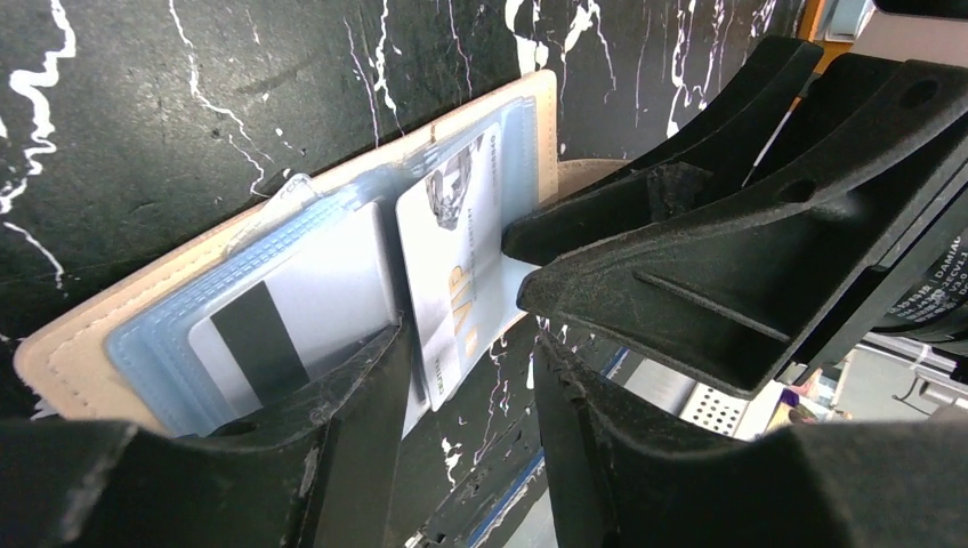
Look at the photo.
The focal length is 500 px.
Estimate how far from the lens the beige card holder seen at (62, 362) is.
Close to 8.4 cm.
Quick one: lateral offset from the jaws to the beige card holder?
6.9 cm left or so.
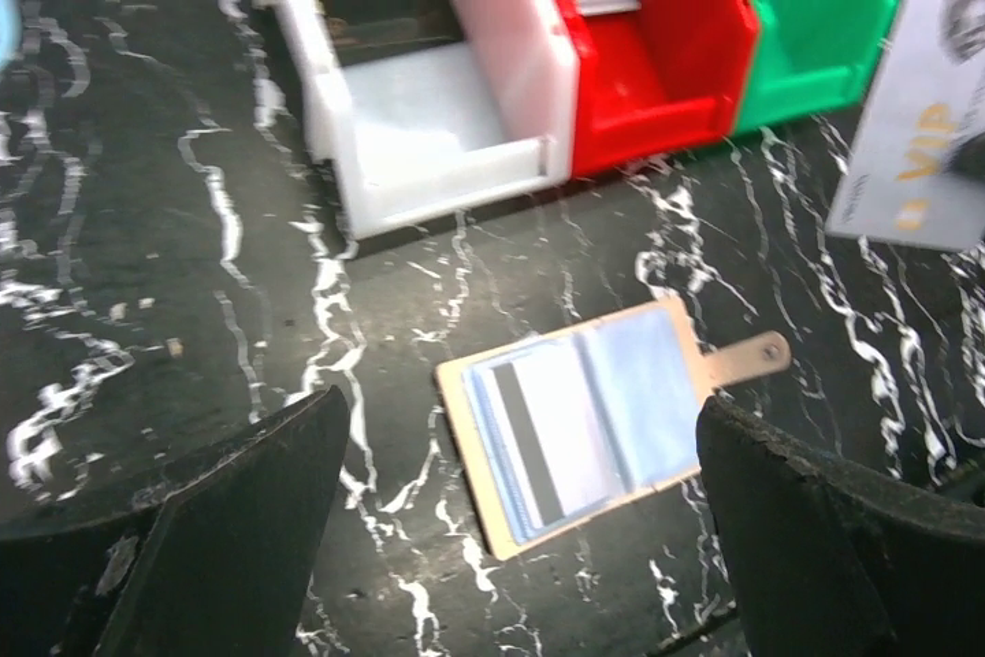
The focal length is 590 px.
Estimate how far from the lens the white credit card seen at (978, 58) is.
Close to 19.0 cm.
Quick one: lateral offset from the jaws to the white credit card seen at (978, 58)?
14.9 cm right or so.
